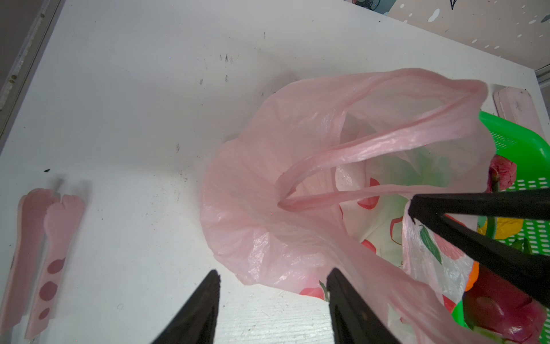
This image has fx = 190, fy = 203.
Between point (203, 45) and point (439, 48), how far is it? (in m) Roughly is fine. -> 0.57
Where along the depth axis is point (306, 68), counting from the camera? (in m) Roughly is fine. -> 0.37
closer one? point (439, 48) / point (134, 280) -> point (134, 280)
